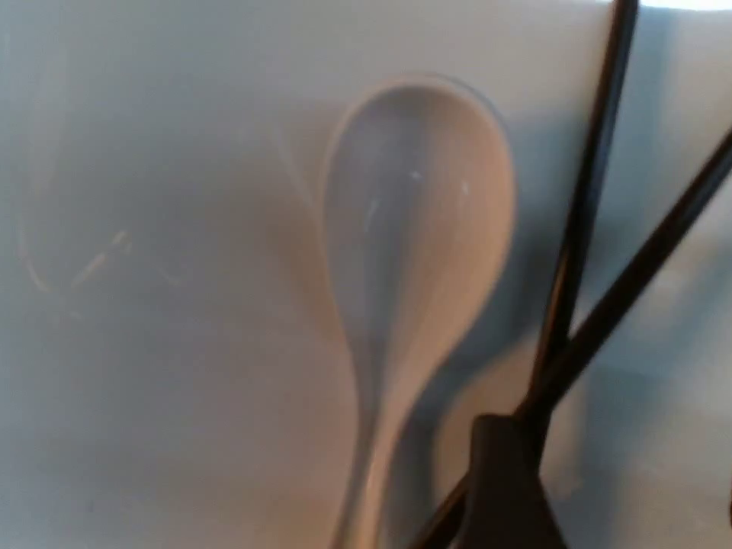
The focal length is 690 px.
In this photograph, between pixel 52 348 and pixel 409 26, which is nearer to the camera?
pixel 409 26

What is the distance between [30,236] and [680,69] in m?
0.16

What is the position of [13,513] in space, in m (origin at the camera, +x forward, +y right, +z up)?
(0.204, -0.103, -0.070)

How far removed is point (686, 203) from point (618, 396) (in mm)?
47

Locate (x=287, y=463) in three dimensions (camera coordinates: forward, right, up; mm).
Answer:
(187, -21, -51)

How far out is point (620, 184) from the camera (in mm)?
153

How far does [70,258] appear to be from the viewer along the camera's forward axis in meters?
0.19

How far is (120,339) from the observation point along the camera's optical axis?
7.45 inches

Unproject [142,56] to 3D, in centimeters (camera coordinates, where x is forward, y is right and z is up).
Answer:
(17.2, -5.4, 5.3)

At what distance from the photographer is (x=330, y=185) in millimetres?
166

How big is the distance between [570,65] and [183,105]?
0.301 ft

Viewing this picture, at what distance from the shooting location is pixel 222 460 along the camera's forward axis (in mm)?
191

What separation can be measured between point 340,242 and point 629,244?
0.07 metres

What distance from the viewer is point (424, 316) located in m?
0.17

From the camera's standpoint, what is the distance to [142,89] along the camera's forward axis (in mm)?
173

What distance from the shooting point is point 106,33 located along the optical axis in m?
0.17

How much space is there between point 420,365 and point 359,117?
62 millimetres

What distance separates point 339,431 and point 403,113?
8.3 centimetres

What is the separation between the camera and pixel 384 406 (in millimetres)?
177
